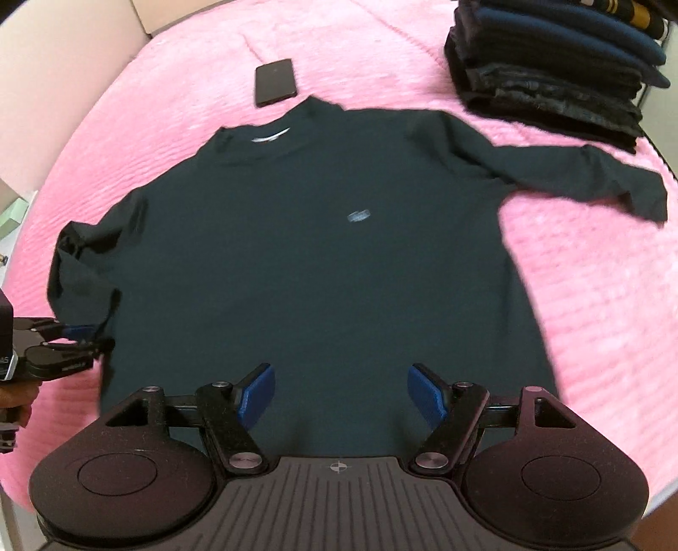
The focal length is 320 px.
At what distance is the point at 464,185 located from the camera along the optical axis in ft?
1.16

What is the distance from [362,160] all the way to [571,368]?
13.94 inches

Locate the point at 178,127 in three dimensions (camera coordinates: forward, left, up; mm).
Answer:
(499, 326, 333)

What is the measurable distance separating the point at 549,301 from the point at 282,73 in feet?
2.01

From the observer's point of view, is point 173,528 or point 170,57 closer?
point 173,528

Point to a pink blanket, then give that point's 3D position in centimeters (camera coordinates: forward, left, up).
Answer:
(593, 318), at (27.3, -28.6, -2.7)

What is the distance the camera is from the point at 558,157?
0.34 m

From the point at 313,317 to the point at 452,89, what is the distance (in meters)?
0.45

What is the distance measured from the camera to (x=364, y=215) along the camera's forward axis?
1.158 ft

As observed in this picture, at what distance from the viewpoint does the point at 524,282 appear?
0.973ft

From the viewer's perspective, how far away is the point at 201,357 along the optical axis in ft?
1.01

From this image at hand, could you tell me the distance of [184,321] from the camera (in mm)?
326

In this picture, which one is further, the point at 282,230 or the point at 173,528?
the point at 282,230

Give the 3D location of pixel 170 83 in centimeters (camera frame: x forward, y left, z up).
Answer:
(60.5, 45.8, 56.6)

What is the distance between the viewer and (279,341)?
305mm

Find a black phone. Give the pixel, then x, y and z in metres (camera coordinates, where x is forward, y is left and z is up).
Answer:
(274, 82), at (0.499, 0.131, 0.413)

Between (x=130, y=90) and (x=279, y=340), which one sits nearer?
(x=279, y=340)

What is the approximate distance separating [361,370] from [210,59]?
2.840 ft

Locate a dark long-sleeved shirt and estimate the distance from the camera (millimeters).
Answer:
[321, 263], 333 millimeters

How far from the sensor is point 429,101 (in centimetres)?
42.4
